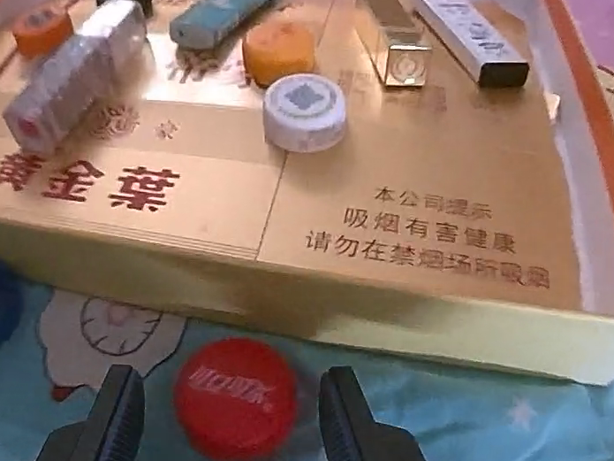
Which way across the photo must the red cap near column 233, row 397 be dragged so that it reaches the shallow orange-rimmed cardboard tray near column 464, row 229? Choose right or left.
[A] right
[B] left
[A]
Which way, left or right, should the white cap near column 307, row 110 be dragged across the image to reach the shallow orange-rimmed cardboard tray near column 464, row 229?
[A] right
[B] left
[A]
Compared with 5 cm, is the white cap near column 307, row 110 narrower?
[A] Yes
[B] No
[A]
